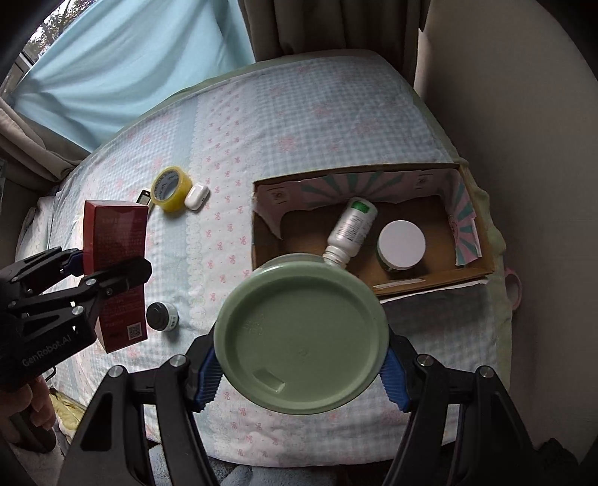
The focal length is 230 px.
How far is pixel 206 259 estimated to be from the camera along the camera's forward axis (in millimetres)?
409

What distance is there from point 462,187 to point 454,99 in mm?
478

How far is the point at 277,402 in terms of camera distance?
3.21 inches

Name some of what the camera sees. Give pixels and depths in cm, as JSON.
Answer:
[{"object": "white bottle", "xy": [353, 228], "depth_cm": 32.2}, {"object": "cardboard box", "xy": [474, 271], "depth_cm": 24.5}, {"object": "white-lidded jar", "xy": [401, 243], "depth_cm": 29.7}, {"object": "small dark-lidded jar", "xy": [161, 315], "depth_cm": 35.4}, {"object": "pale green jar", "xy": [301, 340], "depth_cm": 8.1}]

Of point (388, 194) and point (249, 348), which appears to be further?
point (388, 194)

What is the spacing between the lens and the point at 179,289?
0.404 meters

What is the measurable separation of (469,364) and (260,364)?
0.382 metres

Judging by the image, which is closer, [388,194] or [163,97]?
[388,194]

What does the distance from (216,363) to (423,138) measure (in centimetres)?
51.2

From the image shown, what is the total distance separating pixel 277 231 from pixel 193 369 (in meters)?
0.301

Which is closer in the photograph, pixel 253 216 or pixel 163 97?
pixel 253 216

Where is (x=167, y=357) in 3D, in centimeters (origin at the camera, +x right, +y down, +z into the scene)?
(-26.3, 20.2, 37.0)

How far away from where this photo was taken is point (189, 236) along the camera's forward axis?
0.427 meters

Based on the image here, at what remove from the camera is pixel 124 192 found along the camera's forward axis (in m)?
0.496

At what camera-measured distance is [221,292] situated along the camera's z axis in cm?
38.8

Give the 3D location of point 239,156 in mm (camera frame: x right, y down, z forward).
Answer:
(-129, -211, 445)

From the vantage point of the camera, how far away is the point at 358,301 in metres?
0.078

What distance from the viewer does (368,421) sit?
28.2cm
